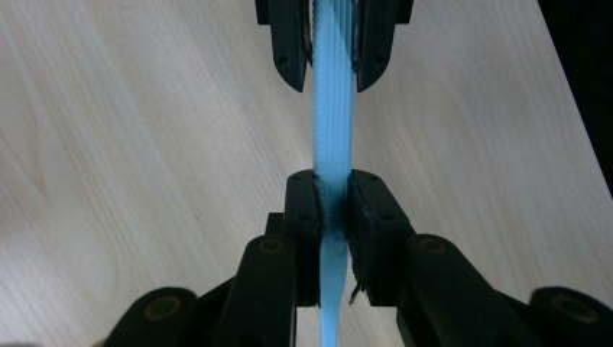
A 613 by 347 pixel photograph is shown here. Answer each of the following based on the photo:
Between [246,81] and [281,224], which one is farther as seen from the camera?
[246,81]

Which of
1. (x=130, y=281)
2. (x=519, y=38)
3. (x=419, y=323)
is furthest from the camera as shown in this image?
(x=130, y=281)

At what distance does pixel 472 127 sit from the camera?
14.9 centimetres

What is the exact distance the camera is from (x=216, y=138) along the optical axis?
157 millimetres

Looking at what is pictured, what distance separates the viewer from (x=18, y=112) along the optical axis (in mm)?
161

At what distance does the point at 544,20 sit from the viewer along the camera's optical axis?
141 mm

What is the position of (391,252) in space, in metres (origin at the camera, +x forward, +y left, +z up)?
(0.072, -0.019, -0.018)

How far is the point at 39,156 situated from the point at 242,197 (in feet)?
0.359

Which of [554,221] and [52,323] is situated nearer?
[554,221]

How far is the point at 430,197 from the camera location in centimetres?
15.5

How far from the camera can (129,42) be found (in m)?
0.152

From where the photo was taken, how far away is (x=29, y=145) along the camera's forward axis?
0.534 feet

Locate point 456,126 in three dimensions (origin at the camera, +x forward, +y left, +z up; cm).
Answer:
(15.0, -7.2, 2.3)

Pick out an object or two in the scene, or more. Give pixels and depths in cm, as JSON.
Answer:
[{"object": "blue toothbrush handle", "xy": [333, 109], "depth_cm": 8.3}]

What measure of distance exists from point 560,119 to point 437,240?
4.91 inches

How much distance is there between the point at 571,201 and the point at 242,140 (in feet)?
0.536

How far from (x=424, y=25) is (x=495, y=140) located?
0.064 metres

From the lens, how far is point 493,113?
14.8 cm
